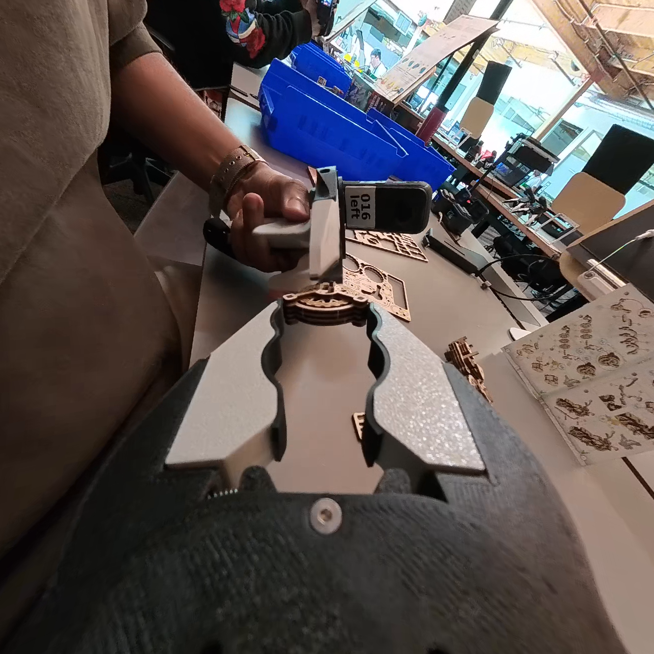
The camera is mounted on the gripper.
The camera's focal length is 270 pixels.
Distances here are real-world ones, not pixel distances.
Q1. Length of the straight line joining the spot at pixel (623, 124) and the spot at pixel (622, 120)?
A1. Looks like 0.07 meters.

Q2. i need the depth for the spot at pixel (236, 221)
A2. Depth: 0.23 meters.

Q3. How far do you reckon the spot at pixel (236, 221) is from the spot at pixel (464, 4)?
A3. The distance is about 4.82 meters.

